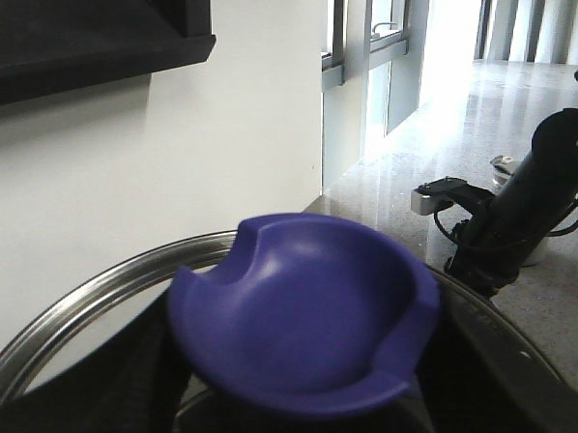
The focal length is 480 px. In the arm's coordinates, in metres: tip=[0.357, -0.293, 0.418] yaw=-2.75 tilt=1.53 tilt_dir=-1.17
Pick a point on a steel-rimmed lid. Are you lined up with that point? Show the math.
Steel-rimmed lid: pixel (91, 297)
Where the gripper would land if lowered straight down: (308, 317)
Gap right in the picture ~ -0.076 m
Gap up in the picture ~ 0.046 m
Picture right, in the arm's axes = (cos(yaw), sin(yaw)) = (cos(-2.75), sin(-2.75)) = (-0.924, -0.382)
Picture up, in the arm's axes = (-sin(yaw), cos(yaw)) = (0.382, -0.924)
Move = gap right * picture right + gap up * picture up = -0.076 * (-0.924, -0.382) + 0.046 * (0.382, -0.924) = (0.088, -0.013) m
Target = tip + move = (0.357, -0.293) + (0.088, -0.013) = (0.445, -0.306) m
Length of the move = sqrt(0.088**2 + (-0.013)**2) = 0.089 m
Lined up (within 0.02 m)? 0.089 >= 0.02, so no
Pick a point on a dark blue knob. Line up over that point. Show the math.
Dark blue knob: pixel (303, 315)
Where the gripper would land if lowered straight down: (308, 317)
Gap right in the picture ~ -0.001 m
Gap up in the picture ~ -0.009 m
Picture right, in the arm's axes = (cos(yaw), sin(yaw)) = (cos(-2.75), sin(-2.75)) = (-0.924, -0.382)
Picture up, in the arm's axes = (-sin(yaw), cos(yaw)) = (0.382, -0.924)
Move = gap right * picture right + gap up * picture up = -0.001 * (-0.924, -0.382) + (-0.009) * (0.382, -0.924) = (-0.003, 0.009) m
Target = tip + move = (0.357, -0.293) + (-0.003, 0.009) = (0.354, -0.284) m
Length of the move = sqrt((-0.003)**2 + 0.009**2) = 0.009 m
Lined up before moving (within 0.02 m)? 0.009 < 0.02, so yes
